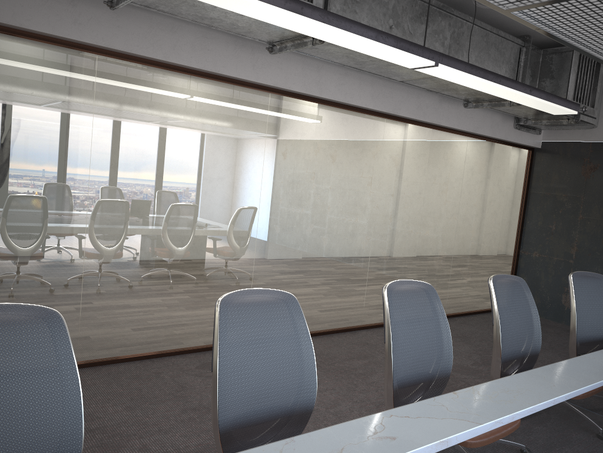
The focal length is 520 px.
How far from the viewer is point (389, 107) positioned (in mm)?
5618

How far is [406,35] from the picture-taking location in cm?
429

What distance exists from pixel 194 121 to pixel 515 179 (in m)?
5.10

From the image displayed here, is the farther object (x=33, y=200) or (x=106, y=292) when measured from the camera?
(x=106, y=292)

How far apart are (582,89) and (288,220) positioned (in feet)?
11.3

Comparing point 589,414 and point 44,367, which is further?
point 589,414

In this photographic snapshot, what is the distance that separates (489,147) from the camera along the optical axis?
7.05 meters

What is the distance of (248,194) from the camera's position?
482cm

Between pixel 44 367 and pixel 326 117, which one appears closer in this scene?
pixel 44 367

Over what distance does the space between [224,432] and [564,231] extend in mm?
6731

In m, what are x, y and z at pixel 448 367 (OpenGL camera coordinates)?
(0.78, -0.75, -2.78)

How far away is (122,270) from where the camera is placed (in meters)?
4.20

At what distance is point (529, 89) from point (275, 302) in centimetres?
300

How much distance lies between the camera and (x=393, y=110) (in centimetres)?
566

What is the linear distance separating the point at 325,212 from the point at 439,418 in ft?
11.4

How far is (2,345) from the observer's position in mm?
1542

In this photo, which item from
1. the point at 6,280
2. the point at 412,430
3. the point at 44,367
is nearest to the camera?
the point at 44,367

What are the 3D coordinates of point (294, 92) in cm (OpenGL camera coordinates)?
(-7, 126, -495)

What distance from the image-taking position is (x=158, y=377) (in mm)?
4066

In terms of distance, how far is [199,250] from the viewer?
15.1 feet

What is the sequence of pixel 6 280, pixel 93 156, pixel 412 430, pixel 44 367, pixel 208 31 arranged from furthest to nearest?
pixel 208 31 → pixel 93 156 → pixel 6 280 → pixel 412 430 → pixel 44 367

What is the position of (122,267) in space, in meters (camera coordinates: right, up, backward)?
(-1.44, -0.33, -4.19)

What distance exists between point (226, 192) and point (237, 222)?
299 millimetres
